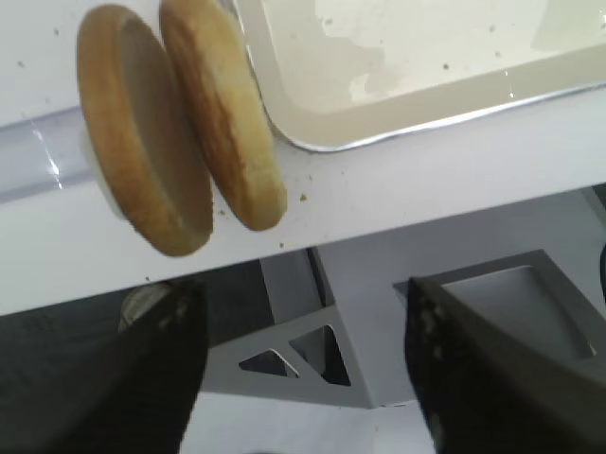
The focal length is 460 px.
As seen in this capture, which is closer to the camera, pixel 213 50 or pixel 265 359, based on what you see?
pixel 213 50

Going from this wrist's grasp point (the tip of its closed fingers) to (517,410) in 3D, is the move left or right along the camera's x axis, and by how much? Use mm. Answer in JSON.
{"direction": "right", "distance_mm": 28}

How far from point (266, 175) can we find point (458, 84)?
4.54 inches

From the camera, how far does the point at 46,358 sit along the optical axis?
1.264 metres

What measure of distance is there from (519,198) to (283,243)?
12.6 cm

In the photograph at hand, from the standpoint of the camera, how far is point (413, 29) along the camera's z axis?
0.661ft

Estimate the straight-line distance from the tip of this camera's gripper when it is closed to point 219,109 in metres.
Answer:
0.065

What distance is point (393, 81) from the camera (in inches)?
8.32

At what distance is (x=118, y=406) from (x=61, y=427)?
11 mm

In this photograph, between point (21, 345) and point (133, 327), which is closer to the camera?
point (133, 327)

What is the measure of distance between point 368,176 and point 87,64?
0.143m

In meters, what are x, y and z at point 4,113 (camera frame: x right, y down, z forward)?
(-0.137, -0.042, 0.214)

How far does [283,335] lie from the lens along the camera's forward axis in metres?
0.384

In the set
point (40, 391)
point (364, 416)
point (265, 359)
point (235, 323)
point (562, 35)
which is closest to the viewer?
point (40, 391)

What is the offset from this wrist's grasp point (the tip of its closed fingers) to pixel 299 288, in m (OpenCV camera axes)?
(-0.007, 0.091, 0.541)

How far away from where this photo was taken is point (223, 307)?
1.191 m

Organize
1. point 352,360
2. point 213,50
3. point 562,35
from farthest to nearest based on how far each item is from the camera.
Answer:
point 352,360 > point 562,35 > point 213,50

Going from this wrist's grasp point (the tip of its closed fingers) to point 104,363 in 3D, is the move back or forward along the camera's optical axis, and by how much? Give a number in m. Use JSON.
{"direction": "back", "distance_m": 0.043}

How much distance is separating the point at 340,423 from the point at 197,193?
0.280 metres

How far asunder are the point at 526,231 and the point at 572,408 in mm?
489

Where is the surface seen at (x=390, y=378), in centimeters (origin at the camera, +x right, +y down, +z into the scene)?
(7.8, 15.8, 42.3)

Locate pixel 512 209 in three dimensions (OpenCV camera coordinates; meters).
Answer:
(0.237, 0.005, 0.529)

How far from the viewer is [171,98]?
0.577 ft

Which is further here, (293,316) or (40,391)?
(293,316)

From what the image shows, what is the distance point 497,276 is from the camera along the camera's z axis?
1.495 ft

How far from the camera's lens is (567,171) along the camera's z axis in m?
0.237

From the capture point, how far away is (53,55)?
0.667 ft
